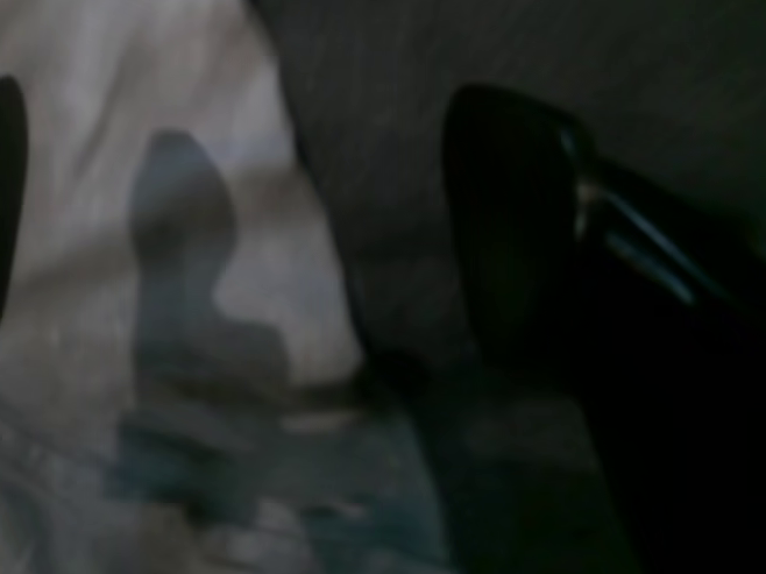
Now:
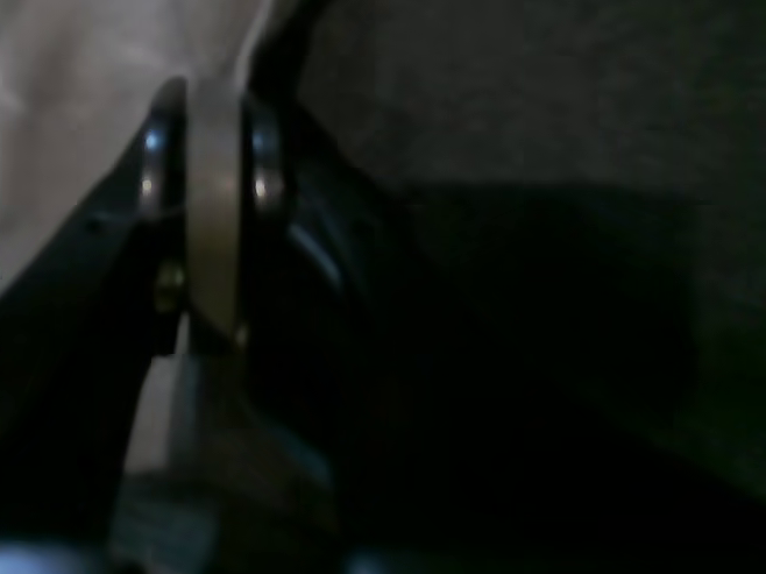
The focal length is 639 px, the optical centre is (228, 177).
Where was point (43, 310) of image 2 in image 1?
on the gripper
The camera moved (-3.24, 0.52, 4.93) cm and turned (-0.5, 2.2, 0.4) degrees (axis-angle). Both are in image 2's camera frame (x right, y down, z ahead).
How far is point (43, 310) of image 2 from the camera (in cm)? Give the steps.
Same point in image 1: it moves with the camera, so can't triangulate
Depth by eye ≈ 6.9 cm
